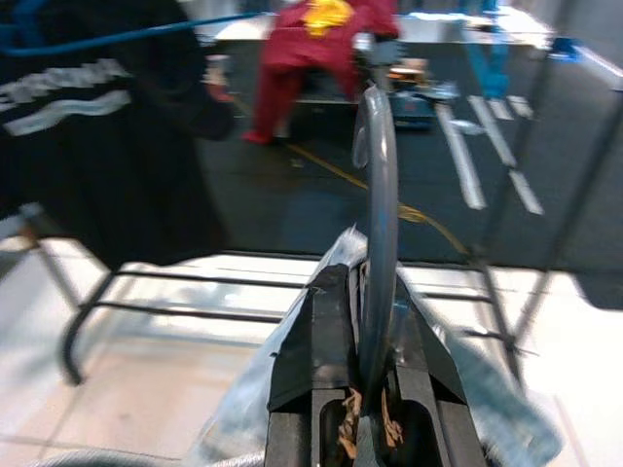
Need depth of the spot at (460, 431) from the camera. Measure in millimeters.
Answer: 62 millimeters
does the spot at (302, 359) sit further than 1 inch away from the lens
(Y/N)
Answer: Y
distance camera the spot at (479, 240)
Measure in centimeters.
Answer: 118.2 centimeters
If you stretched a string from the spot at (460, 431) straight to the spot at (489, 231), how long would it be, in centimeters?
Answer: 102.7 centimeters
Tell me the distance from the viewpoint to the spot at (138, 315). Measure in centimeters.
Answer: 102.6 centimeters
